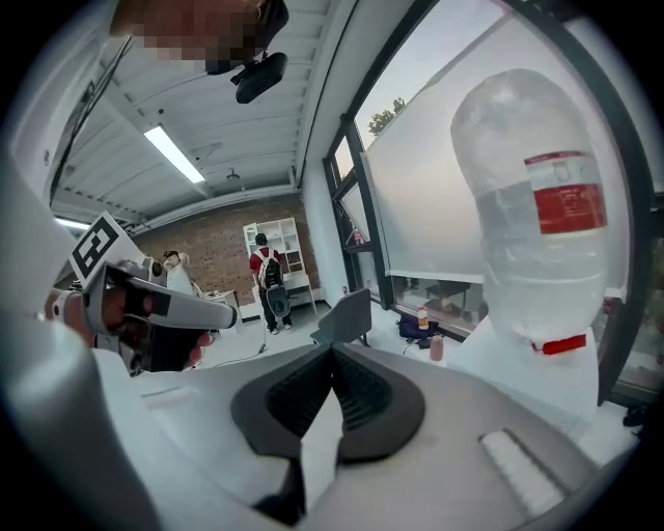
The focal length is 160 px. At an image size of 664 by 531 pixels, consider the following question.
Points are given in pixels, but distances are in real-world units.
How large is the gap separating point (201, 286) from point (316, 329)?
2.651 m

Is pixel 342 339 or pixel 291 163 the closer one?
pixel 342 339

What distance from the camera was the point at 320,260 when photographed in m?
2.932

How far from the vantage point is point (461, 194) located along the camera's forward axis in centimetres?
66.9

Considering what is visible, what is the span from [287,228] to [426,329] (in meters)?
2.893

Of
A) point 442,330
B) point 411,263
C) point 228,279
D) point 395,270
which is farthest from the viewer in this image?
point 228,279

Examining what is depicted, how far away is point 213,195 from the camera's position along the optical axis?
267.2 cm

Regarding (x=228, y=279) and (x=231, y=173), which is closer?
(x=231, y=173)

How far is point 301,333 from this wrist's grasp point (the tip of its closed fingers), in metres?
2.382

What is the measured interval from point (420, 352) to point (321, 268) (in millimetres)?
2370

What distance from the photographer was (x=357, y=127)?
136.8 centimetres

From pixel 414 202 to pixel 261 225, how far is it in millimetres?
2736

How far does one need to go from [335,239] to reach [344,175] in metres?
0.945

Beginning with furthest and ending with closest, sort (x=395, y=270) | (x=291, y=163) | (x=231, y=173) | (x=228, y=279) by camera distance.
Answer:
(x=228, y=279), (x=291, y=163), (x=231, y=173), (x=395, y=270)

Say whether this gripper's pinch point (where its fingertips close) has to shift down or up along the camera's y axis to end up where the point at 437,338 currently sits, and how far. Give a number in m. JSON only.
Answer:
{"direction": "down", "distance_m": 0.354}

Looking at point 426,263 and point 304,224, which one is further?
point 304,224

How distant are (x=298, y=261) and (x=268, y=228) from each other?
3.000 ft

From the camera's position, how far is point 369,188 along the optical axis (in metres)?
1.448

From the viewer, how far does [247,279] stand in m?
3.055

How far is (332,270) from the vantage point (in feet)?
7.903

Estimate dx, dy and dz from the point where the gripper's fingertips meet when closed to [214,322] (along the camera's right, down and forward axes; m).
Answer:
(-0.098, -0.002, 0.010)

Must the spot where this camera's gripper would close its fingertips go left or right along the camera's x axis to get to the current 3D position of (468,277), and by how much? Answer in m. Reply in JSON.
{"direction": "right", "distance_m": 0.812}

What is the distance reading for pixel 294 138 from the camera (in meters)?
1.954

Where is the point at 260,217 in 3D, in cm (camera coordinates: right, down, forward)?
(-148.4, -102.3, 306.7)

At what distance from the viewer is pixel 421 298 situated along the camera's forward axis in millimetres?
1208

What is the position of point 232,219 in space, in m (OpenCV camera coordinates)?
(-2.068, -0.975, 2.909)

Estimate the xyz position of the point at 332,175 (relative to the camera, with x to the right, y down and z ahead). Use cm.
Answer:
(2.4, -142.2, 227.0)
